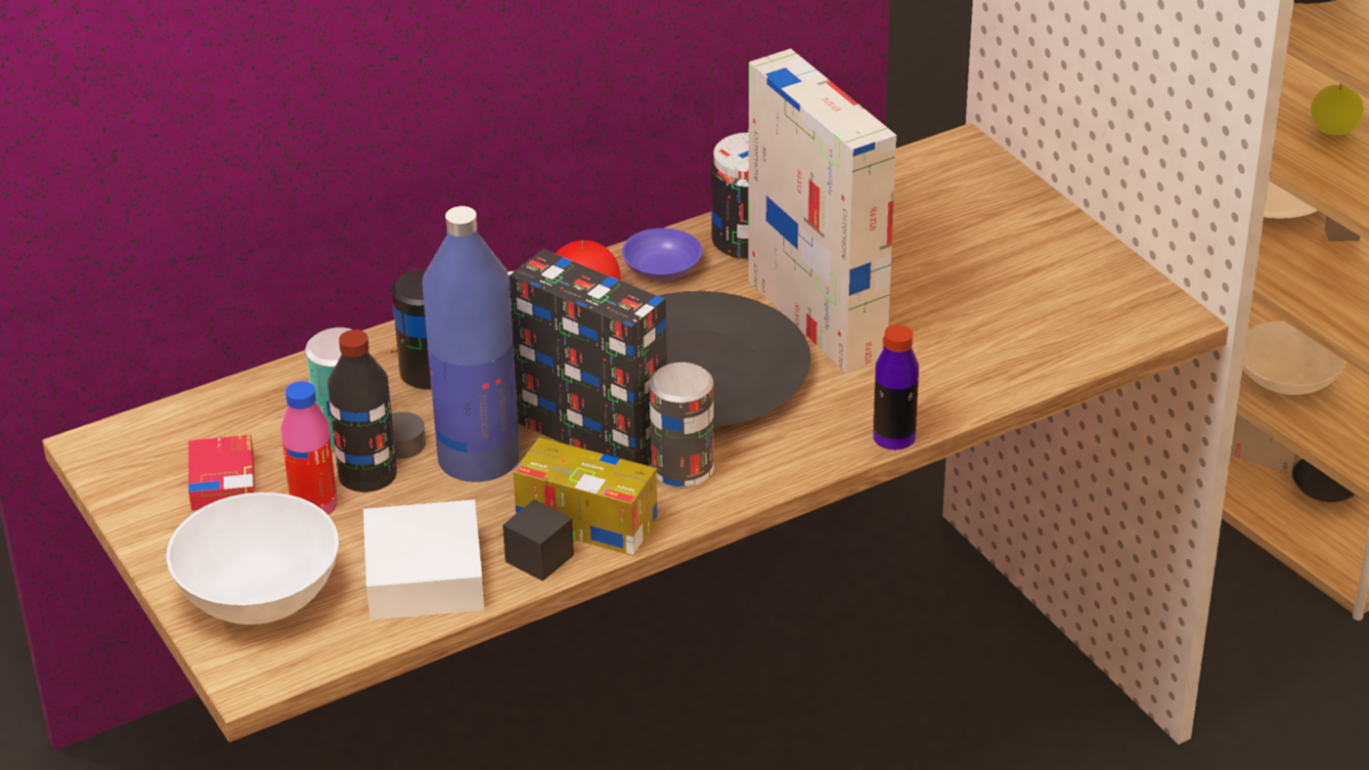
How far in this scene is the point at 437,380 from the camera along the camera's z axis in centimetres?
286.6

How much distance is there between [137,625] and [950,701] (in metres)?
1.046

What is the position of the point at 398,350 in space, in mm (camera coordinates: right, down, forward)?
(-314, -38, 3043)

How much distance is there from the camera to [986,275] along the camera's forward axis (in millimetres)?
3217

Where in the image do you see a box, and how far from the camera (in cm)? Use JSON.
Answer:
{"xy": [819, 208], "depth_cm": 299.7}

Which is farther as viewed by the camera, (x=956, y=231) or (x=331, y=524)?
(x=956, y=231)

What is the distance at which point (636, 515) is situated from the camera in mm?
2808

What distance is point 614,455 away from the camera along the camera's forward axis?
2.935 meters

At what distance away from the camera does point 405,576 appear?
2742 mm

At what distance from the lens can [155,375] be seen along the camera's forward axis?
3.306 m

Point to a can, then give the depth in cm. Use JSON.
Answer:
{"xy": [682, 424], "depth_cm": 286.0}

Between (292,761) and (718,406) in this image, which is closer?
(718,406)

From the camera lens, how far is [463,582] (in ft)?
9.002

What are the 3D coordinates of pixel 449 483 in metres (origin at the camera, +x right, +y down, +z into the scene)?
(-0.249, 0.104, 2.928)

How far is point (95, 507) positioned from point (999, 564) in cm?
137.5

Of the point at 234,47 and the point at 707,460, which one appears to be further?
the point at 234,47

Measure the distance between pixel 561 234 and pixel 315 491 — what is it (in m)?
0.757

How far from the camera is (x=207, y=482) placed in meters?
2.893

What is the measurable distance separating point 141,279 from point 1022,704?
1.250m
